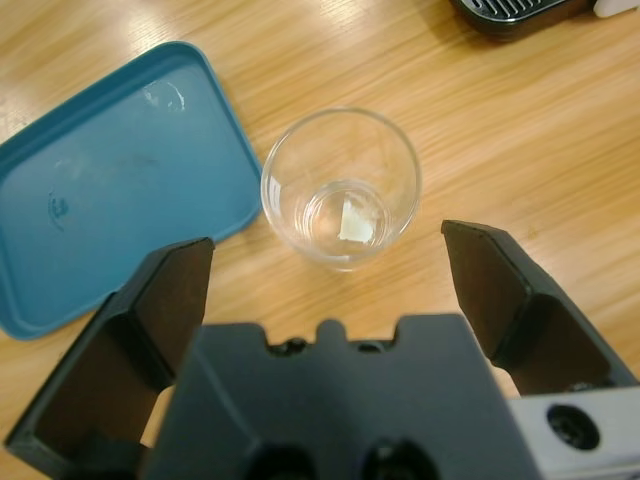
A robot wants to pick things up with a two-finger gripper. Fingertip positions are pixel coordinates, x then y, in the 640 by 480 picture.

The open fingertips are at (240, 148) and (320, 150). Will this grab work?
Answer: No

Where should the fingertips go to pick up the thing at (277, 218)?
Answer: [[257, 190], [329, 181]]

